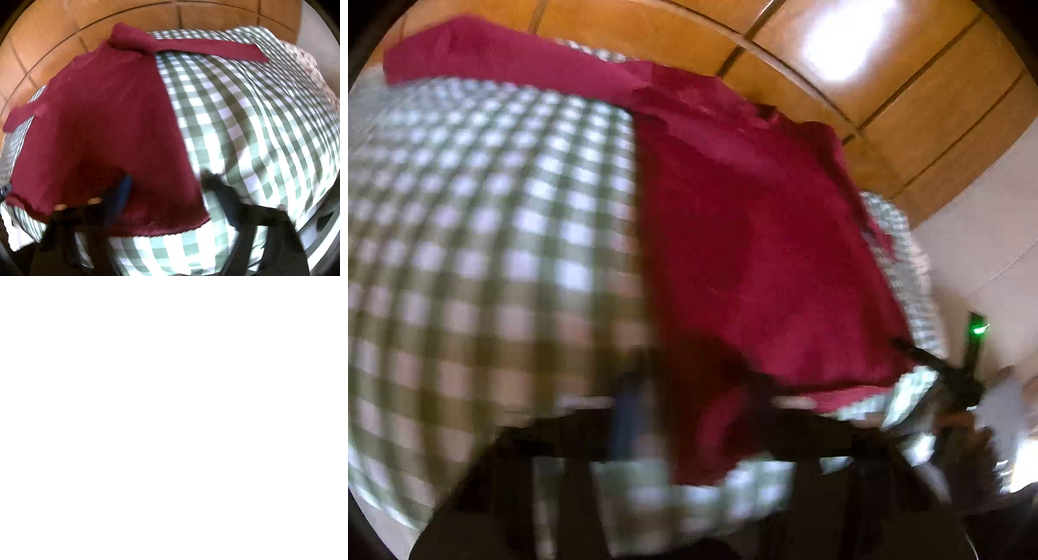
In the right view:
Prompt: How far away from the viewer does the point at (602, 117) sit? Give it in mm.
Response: ~212mm.

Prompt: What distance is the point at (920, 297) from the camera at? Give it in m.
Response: ~0.599m.

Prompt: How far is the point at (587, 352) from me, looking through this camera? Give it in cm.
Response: ~11.2cm.

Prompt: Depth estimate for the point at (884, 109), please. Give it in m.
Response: ~0.443m.

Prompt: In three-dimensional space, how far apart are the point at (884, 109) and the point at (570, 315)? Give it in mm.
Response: ~807mm.

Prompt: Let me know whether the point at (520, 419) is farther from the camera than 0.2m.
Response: No.

